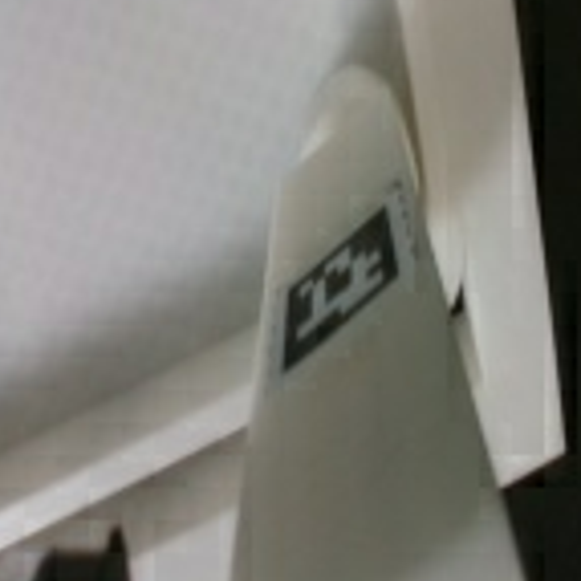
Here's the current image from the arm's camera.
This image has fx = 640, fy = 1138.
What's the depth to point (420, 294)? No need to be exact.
~9 cm
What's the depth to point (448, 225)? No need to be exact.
~17 cm
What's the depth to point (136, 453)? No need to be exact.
~20 cm
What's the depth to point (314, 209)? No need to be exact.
~14 cm
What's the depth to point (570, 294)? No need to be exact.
~20 cm
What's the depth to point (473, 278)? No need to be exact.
~17 cm
